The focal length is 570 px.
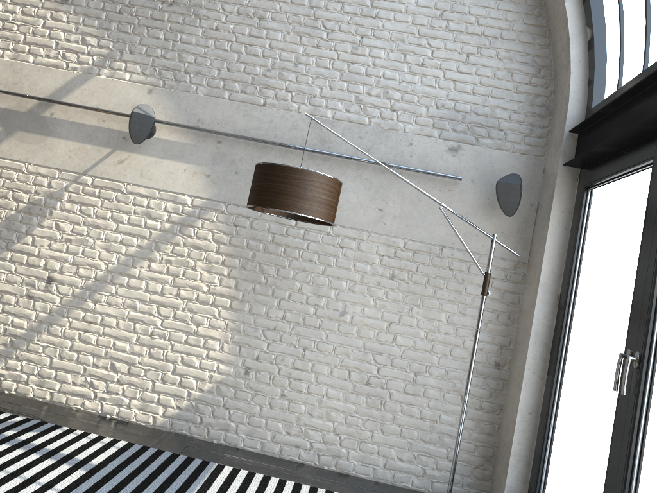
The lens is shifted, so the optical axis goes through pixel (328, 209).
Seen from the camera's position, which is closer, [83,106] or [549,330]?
[549,330]

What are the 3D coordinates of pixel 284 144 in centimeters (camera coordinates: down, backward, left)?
(-49, -427, 33)

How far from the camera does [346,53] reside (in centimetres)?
439

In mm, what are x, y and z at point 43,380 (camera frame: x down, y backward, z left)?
(1275, -4243, 2126)

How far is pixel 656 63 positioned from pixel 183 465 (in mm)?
3560

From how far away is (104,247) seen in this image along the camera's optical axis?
171 inches

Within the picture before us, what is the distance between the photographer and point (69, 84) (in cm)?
450

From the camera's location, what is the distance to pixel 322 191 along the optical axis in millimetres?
3334

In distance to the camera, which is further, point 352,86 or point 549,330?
point 352,86

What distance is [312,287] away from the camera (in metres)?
4.20

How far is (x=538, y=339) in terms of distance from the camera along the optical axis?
3725 millimetres

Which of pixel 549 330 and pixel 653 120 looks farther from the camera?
pixel 549 330

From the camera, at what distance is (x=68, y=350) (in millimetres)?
4261

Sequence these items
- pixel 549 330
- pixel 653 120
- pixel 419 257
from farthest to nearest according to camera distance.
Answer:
pixel 419 257 > pixel 549 330 > pixel 653 120

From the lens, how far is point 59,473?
3099 mm

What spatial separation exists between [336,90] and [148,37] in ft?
5.13

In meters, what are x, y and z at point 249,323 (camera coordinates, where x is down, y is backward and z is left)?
(0.84, -4.19, 0.59)

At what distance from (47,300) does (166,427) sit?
4.32 ft

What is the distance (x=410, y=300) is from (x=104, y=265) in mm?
2316

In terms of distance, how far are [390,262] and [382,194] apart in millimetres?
509

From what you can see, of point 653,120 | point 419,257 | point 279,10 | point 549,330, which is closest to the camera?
point 653,120

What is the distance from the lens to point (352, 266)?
165 inches

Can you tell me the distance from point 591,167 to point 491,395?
5.66 feet
